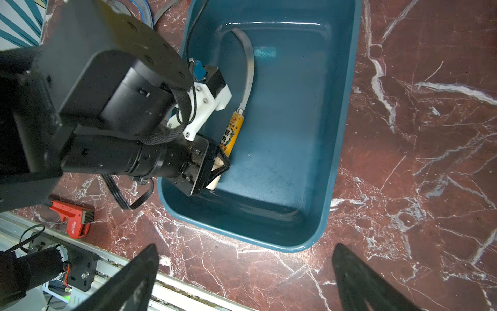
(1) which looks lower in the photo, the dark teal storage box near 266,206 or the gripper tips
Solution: The gripper tips are lower in the photo.
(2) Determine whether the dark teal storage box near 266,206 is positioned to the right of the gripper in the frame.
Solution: yes
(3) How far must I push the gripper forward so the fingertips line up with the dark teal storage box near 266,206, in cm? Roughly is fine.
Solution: It's 17 cm.
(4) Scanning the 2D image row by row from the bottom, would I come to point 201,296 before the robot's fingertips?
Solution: Yes.
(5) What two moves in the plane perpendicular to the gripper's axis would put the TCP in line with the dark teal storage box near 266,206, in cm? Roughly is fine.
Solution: Go 4 cm to the right and 12 cm down.
